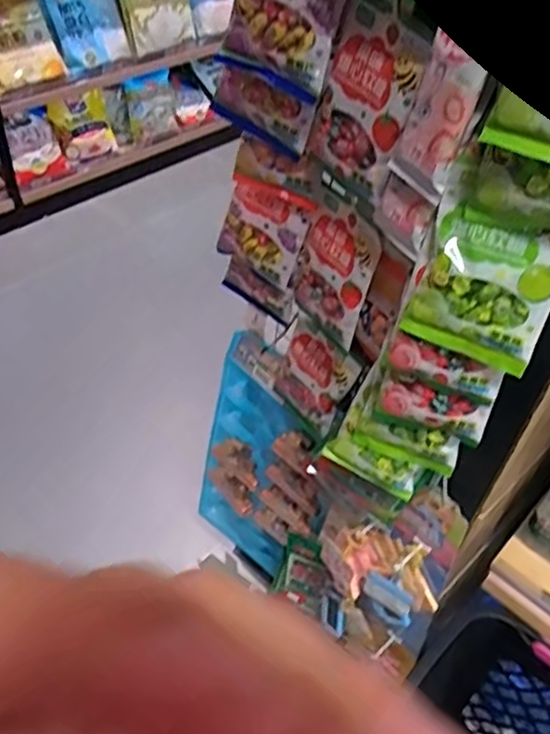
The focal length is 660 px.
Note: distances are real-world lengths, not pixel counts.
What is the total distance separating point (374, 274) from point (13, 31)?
215.6cm

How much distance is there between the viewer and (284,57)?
72.0cm

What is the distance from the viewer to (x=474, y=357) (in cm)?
68.2

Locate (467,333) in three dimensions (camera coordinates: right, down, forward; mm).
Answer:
(196, -34, 667)

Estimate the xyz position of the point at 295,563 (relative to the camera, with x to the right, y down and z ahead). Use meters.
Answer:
(0.039, 0.374, 1.252)

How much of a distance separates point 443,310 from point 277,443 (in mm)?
580

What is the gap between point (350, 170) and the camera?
72.4 cm

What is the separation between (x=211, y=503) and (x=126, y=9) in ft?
6.672

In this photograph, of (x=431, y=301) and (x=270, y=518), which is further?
(x=270, y=518)

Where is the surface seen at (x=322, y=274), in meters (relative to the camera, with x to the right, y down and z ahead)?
(0.062, -0.120, 0.854)

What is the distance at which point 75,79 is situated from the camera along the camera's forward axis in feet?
8.212

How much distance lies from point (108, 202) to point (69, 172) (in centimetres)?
19.1

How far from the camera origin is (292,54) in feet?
2.341

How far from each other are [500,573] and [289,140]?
2.600 ft

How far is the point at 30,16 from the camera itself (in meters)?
2.357

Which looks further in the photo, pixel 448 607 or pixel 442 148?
pixel 448 607

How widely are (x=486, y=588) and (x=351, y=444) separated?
1.453 feet

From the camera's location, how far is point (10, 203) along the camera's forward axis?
249.0 centimetres

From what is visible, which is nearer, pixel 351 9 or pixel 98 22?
pixel 351 9

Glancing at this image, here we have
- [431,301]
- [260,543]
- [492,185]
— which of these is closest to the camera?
[492,185]

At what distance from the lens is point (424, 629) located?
1244mm

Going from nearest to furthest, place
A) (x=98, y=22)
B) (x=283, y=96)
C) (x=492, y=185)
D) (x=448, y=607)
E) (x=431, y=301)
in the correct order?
(x=492, y=185) → (x=431, y=301) → (x=283, y=96) → (x=448, y=607) → (x=98, y=22)

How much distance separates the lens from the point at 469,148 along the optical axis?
60.8cm
